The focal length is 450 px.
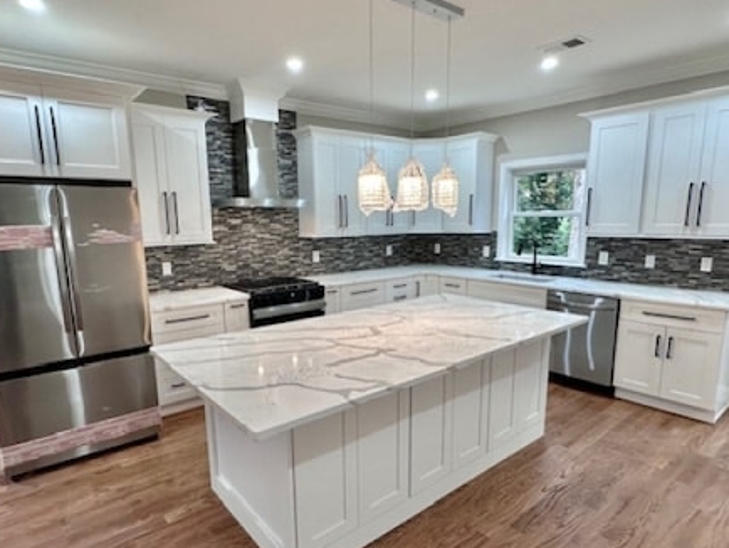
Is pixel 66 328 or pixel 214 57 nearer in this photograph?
pixel 66 328

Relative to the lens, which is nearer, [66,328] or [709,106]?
[66,328]

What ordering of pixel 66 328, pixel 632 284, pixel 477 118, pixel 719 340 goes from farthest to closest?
pixel 477 118 → pixel 632 284 → pixel 719 340 → pixel 66 328

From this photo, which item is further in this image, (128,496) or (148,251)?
(148,251)

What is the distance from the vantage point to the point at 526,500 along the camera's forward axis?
2490 mm

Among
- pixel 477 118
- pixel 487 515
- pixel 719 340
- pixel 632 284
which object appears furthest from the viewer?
pixel 477 118

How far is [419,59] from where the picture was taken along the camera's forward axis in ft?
11.9

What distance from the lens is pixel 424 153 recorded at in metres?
5.50

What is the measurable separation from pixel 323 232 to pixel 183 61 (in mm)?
1993

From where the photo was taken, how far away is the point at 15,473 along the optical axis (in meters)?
2.68

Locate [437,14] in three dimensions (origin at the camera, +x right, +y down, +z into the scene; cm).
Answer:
(42, -151, 276)

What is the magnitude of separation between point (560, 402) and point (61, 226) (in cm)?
392

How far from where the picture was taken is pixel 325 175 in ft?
15.6

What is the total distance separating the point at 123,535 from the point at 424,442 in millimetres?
1601

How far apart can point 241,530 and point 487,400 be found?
1.55 m

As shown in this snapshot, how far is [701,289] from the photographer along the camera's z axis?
3899 millimetres

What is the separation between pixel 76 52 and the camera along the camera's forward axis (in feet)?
10.6

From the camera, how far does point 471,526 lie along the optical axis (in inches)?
89.4

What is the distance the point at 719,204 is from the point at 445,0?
2610 mm

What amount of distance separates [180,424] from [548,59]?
402cm

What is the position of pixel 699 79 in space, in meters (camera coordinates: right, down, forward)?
(2.70, -1.55, 3.84)

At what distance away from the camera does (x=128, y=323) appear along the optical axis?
3.04 m

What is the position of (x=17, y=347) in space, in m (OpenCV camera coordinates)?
(-2.08, 0.44, 2.65)
